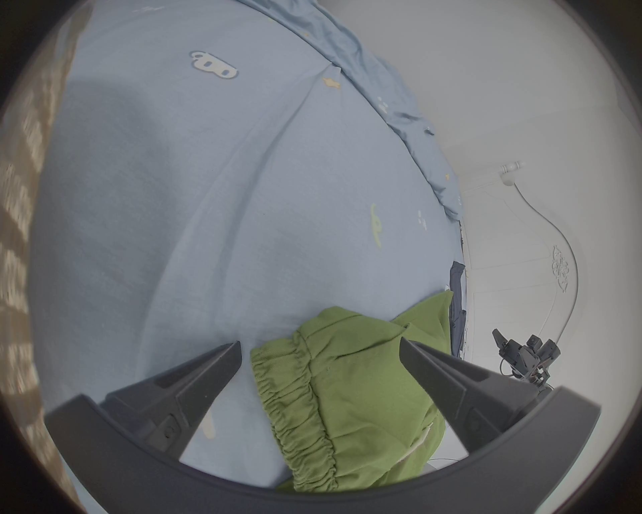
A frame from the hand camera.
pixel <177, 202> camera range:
0.069 m
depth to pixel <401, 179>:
0.287 m
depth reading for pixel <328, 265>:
0.133 m
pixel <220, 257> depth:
0.081 m
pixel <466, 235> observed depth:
0.863 m
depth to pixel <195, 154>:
0.077 m
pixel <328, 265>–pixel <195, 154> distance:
0.116 m
